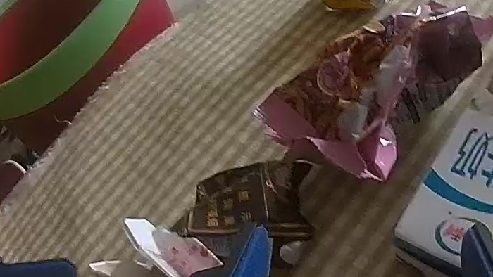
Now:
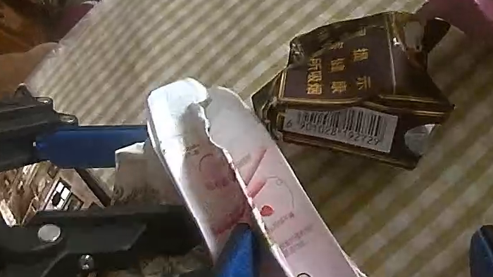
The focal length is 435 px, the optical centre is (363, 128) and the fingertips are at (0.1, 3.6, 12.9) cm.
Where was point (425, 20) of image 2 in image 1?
[290, 163]
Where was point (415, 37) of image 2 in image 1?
[284, 178]
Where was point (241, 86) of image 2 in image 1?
[163, 226]
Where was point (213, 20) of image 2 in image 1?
[131, 178]
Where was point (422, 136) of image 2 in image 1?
[292, 250]
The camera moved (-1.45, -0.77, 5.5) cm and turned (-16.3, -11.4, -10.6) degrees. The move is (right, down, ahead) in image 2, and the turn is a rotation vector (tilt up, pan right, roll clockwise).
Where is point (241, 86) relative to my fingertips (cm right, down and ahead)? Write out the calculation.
In image 1: (163, 226)
Lens distortion: too large to triangulate
Depth by eye ≈ 18.9 cm
Right of the camera = (x - centre x) · depth / focal length = (241 - 363) · 18.9 / 435 = -5.3 cm
Down from the camera = (y - centre y) · depth / focal length = (86 - 128) · 18.9 / 435 = -1.8 cm
Offset = (right, down, depth) - fingertips = (-5.3, -1.8, 18.9) - (0.1, 3.6, 12.9) = (-5.4, -5.4, 6.0) cm
Between the fingers? no
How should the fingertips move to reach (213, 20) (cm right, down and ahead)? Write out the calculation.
In image 1: (131, 178)
Lens distortion: too large to triangulate
Depth by eye ≈ 21.2 cm
Right of the camera ≈ -7.8 cm
Down from the camera ≈ -5.7 cm
Offset = (right, down, depth) - fingertips = (-7.8, -5.7, 21.2) - (0.1, 3.6, 12.9) = (-7.9, -9.3, 8.3) cm
Between the fingers? no
